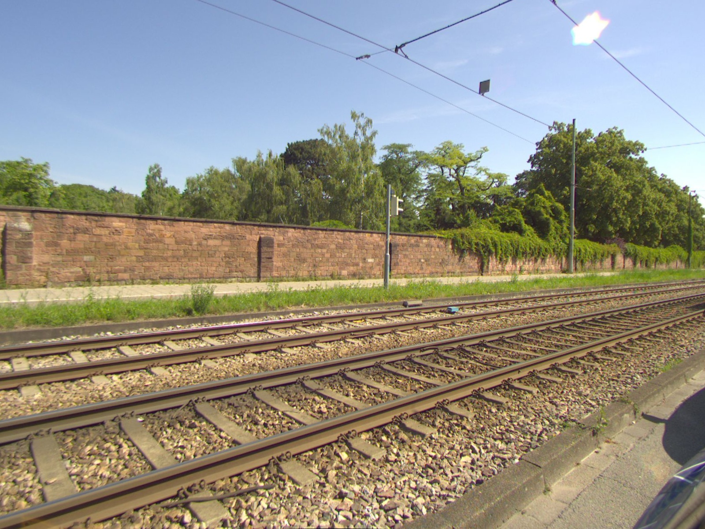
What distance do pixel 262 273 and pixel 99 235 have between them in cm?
541

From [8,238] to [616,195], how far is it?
5051 cm

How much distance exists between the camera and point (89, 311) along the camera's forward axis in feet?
24.3

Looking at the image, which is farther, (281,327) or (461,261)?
(461,261)

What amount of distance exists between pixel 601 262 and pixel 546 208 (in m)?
13.0

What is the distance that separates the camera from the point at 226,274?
14.9m

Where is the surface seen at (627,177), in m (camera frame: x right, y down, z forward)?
(33.35, -10.20, 54.34)

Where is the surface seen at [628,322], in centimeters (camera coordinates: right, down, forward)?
(657, 132, 1072)

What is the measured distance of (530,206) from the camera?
107ft

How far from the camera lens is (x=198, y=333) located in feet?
24.2

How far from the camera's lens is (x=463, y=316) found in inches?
400

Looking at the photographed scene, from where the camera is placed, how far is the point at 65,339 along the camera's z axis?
6.18m

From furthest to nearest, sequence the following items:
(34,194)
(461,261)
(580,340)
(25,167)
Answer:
(25,167) > (34,194) > (461,261) > (580,340)

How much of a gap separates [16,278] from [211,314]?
627 centimetres

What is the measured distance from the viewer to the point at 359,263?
62.5 feet

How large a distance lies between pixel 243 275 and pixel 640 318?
11.9 m

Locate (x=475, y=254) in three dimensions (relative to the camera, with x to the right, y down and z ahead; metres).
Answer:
(6.97, -0.53, 25.15)

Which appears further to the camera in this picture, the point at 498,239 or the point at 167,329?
the point at 498,239

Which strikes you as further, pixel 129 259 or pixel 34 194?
pixel 34 194

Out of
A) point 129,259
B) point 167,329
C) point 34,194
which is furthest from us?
point 34,194

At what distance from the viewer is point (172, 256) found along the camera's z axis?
1367cm

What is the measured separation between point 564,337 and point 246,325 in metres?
5.91

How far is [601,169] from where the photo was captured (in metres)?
46.5
